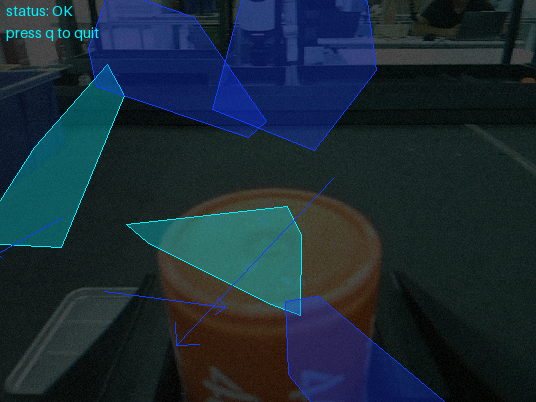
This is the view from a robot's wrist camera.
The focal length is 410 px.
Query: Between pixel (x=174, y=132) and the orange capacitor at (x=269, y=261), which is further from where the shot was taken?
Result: Farther: pixel (x=174, y=132)
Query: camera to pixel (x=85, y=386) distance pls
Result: I'd say 10.0 cm.
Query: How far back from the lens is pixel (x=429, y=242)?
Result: Maybe 59.0 cm.
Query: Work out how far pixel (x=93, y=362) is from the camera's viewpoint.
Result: 9.9 cm from the camera.
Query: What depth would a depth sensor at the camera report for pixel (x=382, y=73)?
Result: Pixel (x=382, y=73) sits about 202.5 cm away.
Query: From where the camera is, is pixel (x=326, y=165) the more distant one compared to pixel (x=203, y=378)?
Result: Yes
